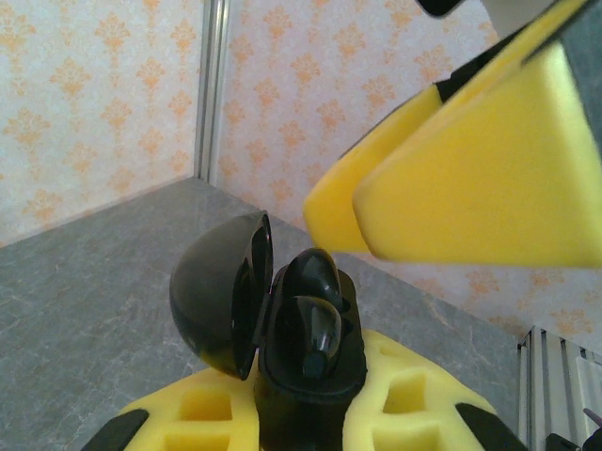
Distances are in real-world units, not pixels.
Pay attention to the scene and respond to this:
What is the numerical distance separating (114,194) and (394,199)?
71.4 cm

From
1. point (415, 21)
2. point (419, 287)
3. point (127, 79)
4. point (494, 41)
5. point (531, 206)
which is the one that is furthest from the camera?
point (419, 287)

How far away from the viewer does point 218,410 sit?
0.225 feet

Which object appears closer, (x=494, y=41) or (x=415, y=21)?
(x=494, y=41)

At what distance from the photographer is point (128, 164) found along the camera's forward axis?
683 mm

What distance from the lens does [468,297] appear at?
2.182 feet

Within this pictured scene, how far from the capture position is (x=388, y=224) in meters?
0.067

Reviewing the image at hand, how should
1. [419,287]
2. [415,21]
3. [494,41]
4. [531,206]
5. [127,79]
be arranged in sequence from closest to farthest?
[531,206] < [494,41] < [415,21] < [127,79] < [419,287]

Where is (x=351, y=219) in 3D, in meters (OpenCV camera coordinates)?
(0.015, -0.002, 0.103)

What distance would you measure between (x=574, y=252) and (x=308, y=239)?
2.151ft

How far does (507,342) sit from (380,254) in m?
0.624

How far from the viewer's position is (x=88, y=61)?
0.541 metres

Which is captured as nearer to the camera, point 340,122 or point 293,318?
point 293,318

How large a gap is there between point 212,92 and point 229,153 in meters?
0.133

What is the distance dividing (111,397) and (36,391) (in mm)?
73

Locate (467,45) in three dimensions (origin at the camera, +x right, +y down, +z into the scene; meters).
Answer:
(0.244, -0.259, 0.524)

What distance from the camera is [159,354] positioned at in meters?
0.436

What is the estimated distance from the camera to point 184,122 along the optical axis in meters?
0.762

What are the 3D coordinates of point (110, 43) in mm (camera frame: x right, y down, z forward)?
(-283, -278, 558)

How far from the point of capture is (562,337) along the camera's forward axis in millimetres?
611

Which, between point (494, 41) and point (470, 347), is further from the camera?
point (470, 347)

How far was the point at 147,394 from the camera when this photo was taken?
393 millimetres

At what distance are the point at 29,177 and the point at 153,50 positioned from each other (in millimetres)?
286
